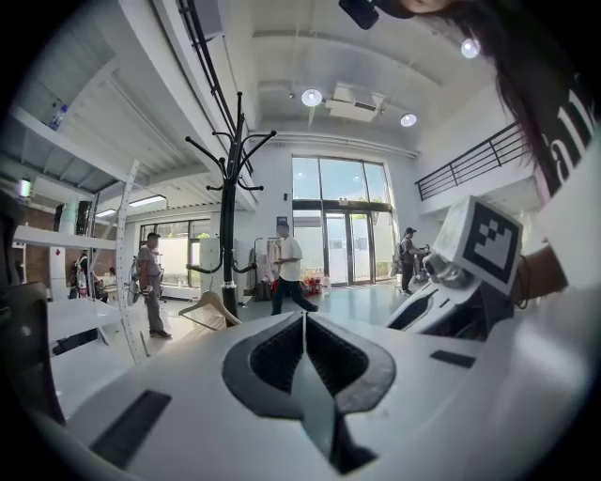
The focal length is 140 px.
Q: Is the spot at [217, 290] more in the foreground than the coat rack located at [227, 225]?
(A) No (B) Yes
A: (A)
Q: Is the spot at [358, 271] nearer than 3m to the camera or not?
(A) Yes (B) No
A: (B)
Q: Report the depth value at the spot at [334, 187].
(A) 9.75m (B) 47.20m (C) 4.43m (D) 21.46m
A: (C)
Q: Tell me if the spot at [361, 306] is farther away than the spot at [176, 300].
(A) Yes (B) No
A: (B)
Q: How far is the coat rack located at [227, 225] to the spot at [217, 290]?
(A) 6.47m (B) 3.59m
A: (B)
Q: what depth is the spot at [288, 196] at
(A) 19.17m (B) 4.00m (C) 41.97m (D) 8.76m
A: (B)
